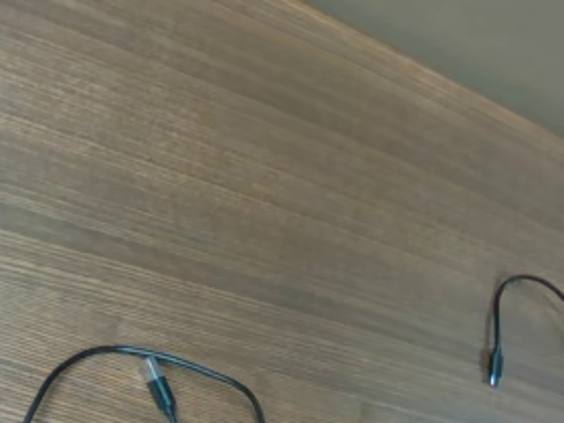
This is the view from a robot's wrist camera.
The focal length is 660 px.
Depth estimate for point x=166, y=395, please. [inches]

Its depth is about 13.9 inches.

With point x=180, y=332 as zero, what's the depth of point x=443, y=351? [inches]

3.3 inches, approximately.

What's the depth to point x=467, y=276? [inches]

I'd say 19.5 inches.

